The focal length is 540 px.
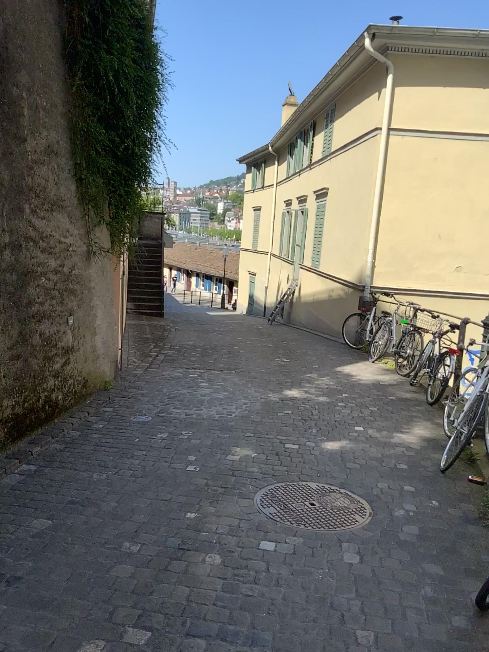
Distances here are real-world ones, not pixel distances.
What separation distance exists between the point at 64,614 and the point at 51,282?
3.10m

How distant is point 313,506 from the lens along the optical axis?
10.7ft

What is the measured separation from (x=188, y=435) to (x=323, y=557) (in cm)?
203

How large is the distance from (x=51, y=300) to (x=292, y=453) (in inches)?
95.5

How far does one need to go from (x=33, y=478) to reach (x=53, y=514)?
554 mm

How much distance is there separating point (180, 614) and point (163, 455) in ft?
6.12

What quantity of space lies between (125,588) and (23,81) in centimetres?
377

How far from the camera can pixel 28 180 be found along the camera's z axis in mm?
4250

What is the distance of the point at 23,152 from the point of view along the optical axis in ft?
13.5

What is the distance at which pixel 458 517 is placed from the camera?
3.21 metres

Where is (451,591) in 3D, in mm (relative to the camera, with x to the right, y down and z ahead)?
(925, 1203, 2441)

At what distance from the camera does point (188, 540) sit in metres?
2.78

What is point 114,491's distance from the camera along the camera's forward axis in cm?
332

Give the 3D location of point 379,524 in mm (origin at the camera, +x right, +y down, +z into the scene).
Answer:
(761, 1140, 3078)

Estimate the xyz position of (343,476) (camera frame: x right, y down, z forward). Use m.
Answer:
(0.69, 1.07, 3.79)

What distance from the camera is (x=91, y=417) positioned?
4.84 meters

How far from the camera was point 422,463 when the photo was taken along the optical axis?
4.09 metres

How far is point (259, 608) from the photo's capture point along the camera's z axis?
2238mm
